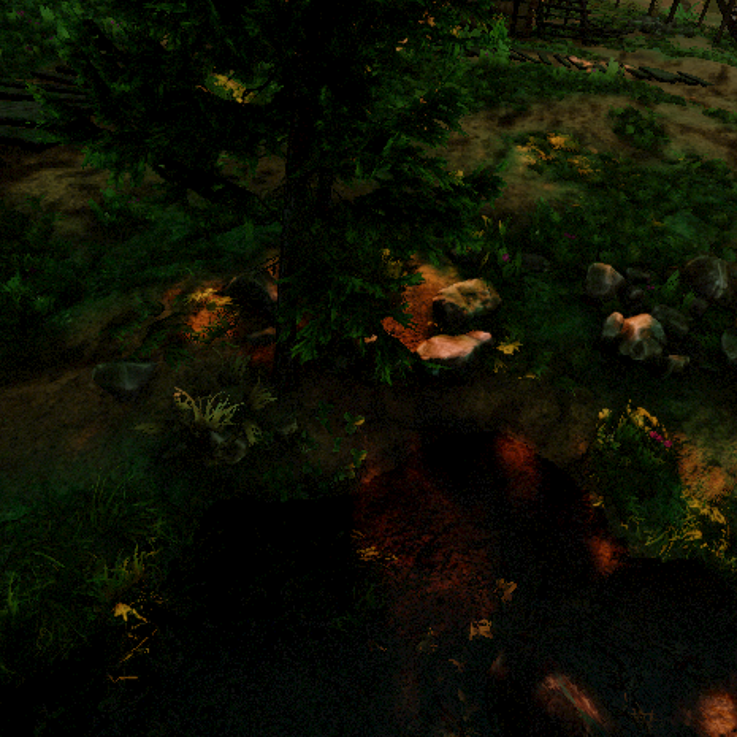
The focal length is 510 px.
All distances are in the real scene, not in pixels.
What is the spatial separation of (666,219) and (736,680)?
434 centimetres

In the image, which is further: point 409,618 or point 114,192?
point 114,192

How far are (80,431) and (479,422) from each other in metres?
2.54

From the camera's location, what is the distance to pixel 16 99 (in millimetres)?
6675

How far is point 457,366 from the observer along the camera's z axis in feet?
12.2

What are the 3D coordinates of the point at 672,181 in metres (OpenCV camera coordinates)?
(3.83, -2.35, 5.80)

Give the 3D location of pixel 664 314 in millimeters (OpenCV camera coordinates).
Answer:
(2405, -440, 3840)

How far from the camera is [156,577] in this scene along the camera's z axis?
9.53 ft

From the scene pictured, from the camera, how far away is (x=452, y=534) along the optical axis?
328cm

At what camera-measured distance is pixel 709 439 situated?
335 cm

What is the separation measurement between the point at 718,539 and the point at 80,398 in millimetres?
4091

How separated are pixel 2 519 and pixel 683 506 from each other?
152 inches

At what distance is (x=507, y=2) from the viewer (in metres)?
12.1

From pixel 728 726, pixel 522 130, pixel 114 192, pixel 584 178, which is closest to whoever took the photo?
pixel 728 726

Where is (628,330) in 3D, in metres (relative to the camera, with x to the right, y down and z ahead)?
(2.03, -0.30, 3.74)

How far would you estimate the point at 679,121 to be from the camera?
7.25m

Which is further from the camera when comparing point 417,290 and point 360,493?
point 417,290

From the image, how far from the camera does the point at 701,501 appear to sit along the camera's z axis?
3157 mm

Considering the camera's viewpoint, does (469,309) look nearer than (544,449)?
No

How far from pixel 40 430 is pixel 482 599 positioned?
2762mm

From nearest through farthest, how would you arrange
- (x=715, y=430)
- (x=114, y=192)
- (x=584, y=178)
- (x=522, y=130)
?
1. (x=715, y=430)
2. (x=114, y=192)
3. (x=584, y=178)
4. (x=522, y=130)

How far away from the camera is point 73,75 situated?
7.80m

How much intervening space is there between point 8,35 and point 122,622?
10011 millimetres
